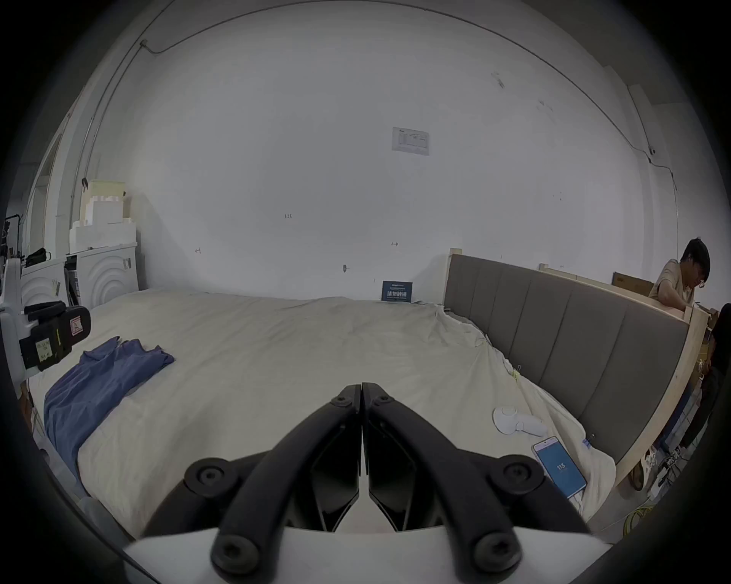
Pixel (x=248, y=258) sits 1150 millimeters from the camera.
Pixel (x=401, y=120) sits 1007 millimeters from the camera.
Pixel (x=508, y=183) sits 1126 millimeters from the camera.
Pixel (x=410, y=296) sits 1269 millimeters from the camera.
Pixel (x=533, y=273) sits 510 millimeters from the camera.
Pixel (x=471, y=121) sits 1010 millimeters from the camera.
